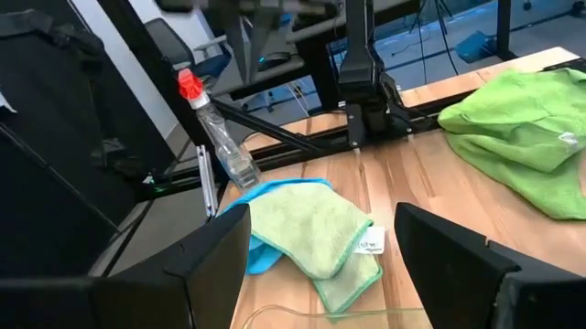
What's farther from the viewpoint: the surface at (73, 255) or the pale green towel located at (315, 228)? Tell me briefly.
The more distant is the surface at (73, 255).
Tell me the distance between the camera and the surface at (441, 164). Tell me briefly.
Looks like 1.7 feet.
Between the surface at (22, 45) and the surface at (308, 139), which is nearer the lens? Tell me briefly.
The surface at (308, 139) is nearer the lens.
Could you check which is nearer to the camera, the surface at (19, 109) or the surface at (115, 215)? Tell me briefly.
Pretty sure it's the surface at (19, 109).
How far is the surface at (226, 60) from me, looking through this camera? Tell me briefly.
About 10.4 feet.
